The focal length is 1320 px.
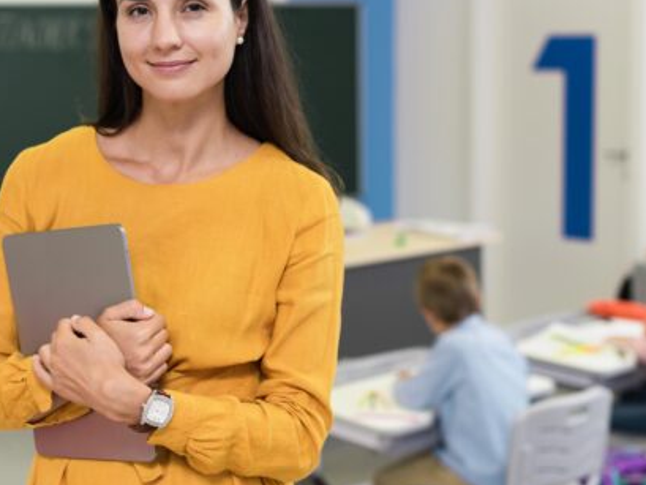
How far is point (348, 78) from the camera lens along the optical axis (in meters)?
7.15

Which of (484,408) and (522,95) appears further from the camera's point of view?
(522,95)

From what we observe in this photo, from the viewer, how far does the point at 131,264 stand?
139 cm

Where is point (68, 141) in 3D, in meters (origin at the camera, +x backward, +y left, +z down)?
(-1.42, 0.28, -0.11)

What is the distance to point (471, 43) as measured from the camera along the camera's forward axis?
7.14 m

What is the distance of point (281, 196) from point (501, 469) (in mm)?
2273

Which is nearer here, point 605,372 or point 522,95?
point 605,372

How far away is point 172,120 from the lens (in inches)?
55.7

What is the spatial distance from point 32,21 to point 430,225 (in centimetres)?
197

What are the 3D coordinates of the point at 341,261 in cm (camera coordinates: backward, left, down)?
(-143, -2, 2)

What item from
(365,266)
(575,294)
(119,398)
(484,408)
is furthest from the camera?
(575,294)

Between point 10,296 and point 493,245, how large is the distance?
6043 mm

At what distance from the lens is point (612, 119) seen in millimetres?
6619

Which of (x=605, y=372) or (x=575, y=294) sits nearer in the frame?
(x=605, y=372)

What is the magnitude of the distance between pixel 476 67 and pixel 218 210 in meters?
5.87

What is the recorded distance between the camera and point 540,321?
4530mm

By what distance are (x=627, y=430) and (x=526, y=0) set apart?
11.0 ft

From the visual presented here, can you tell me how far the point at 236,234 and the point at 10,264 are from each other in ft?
0.77

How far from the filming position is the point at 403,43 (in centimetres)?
752

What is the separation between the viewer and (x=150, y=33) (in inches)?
51.7

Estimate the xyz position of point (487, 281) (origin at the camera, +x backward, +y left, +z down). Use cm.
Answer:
(-735, -91, 22)

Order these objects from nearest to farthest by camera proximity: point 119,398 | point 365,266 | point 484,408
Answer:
point 119,398
point 484,408
point 365,266

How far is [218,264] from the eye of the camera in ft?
4.51
